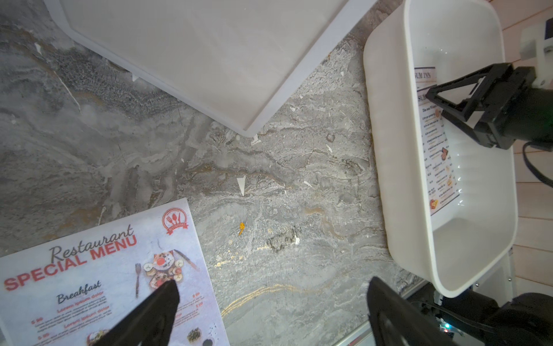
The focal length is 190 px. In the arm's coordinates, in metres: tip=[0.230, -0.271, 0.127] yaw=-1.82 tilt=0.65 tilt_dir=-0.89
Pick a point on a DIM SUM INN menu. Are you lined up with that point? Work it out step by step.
DIM SUM INN menu: at (442, 186)
Where the gripper would land if lowered straight down: (226, 233)
Gap right in the picture ~ 0.384 m
Gap up in the picture ~ 0.044 m
Picture right, in the arm's axes = (cos(yaw), sin(yaw)) = (cos(-1.82), sin(-1.82)) = (-0.247, -0.969)
Picture up, in the arm's axes = (-sin(yaw), cos(yaw)) = (0.969, -0.247)
Move = gap right * picture right + gap up * picture up = 0.384 * (-0.247, -0.969) + 0.044 * (0.969, -0.247) = (-0.052, -0.383) m
Goal = tip + move = (0.230, -0.271) + (-0.052, -0.383) = (0.178, -0.654) m
Distance to move = sqrt((-0.052)**2 + (-0.383)**2) = 0.387 m
Lined up (within 0.02 m)? 0.387 >= 0.02, so no
